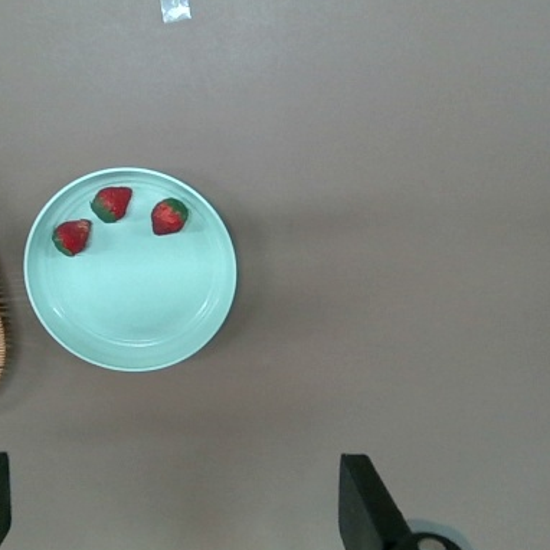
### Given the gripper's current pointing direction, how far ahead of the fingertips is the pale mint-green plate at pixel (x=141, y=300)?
15.1 inches

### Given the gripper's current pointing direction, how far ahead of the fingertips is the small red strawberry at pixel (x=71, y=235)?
13.6 inches

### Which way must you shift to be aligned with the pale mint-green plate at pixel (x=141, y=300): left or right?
Left

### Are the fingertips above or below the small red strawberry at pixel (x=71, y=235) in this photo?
Below

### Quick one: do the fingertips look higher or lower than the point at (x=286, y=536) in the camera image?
Higher

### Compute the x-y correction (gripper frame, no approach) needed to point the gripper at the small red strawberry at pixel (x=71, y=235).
Left: 4.6 inches; up: 2.0 inches

